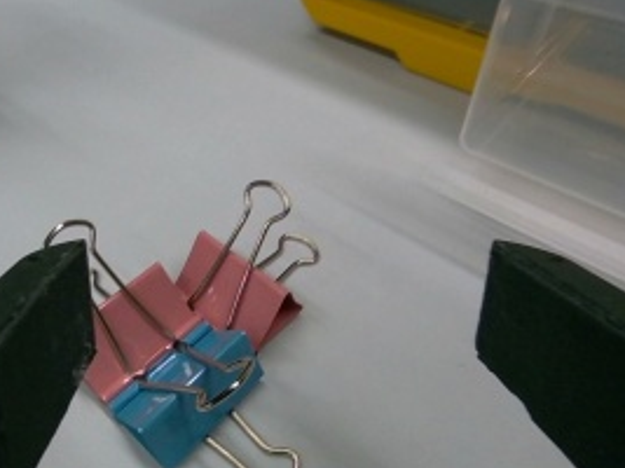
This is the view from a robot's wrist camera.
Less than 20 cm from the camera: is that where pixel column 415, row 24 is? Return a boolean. false
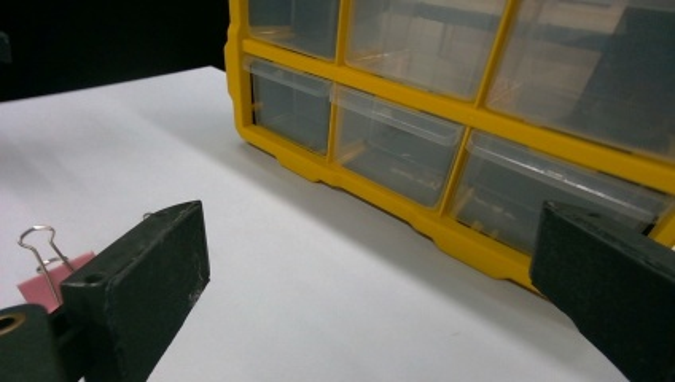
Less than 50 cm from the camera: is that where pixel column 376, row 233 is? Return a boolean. true
